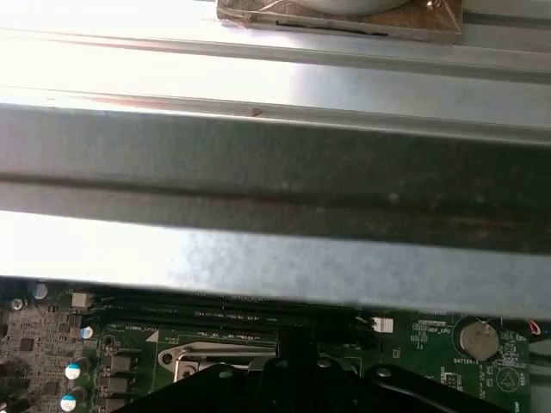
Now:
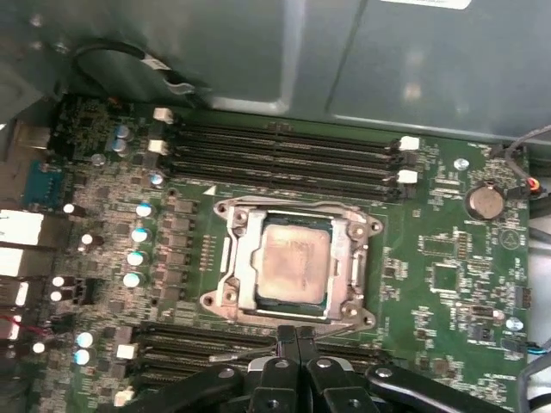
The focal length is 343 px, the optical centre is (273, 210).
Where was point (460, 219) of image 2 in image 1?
[448, 358]
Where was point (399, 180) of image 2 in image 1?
[374, 325]
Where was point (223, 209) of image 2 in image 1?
[168, 361]
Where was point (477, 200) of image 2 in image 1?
[467, 337]
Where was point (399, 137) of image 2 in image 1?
hidden
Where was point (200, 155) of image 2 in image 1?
[137, 296]
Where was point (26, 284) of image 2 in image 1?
out of view
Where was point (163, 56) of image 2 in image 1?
hidden
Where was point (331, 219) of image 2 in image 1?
hidden
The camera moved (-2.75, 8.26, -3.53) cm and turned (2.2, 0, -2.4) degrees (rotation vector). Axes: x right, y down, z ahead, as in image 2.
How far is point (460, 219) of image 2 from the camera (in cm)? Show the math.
Same point in image 1: (448, 358)
Lens distortion: small
With the camera's turn undone = (448, 358) rotated by (-2.2, 0, 2.4) degrees = (444, 381)
Disparity in y = 381 - 219 = 162 px
Pixels from centre = 381 - 210 = 171 px
Depth = (focal length * move down - pixels from centre * move ahead) / disparity = (343 * 8.26 - 171 * (-3.53)) / 162 = (2833.18 - (-603.63)) / 162 = 3436.81 / 162 = 21.2 cm
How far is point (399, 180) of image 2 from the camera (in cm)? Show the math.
Same point in image 1: (374, 325)
Lens distortion: small
With the camera's turn undone = (374, 325) rotated by (-2.2, 0, 2.4) degrees = (370, 344)
Disparity in y = 344 - 180 = 164 px
Pixels from centre = 344 - 210 = 134 px
Depth = (focal length * move down - pixels from centre * move ahead) / disparity = (343 * 8.26 - 134 * (-3.53)) / 164 = (2833.18 - (-473.02)) / 164 = 3306.2 / 164 = 20.2 cm
